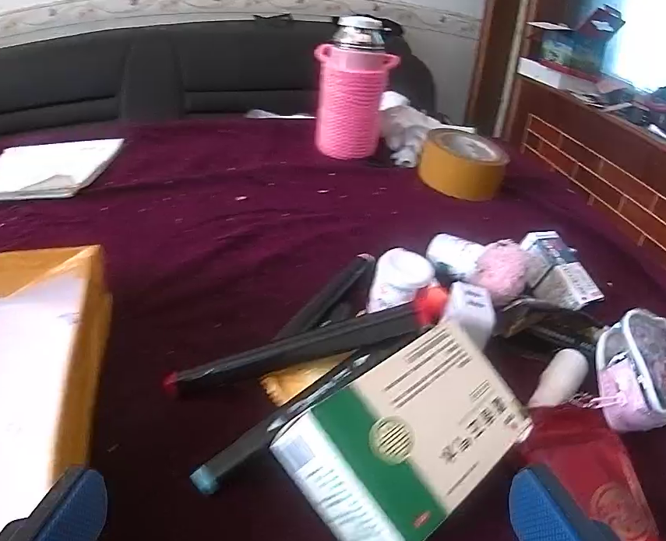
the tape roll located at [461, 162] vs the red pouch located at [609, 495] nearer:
red pouch
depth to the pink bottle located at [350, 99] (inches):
21.8
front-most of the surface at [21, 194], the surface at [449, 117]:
surface at [21, 194]
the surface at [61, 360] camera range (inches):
9.9
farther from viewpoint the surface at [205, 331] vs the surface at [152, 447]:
surface at [205, 331]
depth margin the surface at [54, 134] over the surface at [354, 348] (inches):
14.1
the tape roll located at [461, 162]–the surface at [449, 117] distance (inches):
61.8
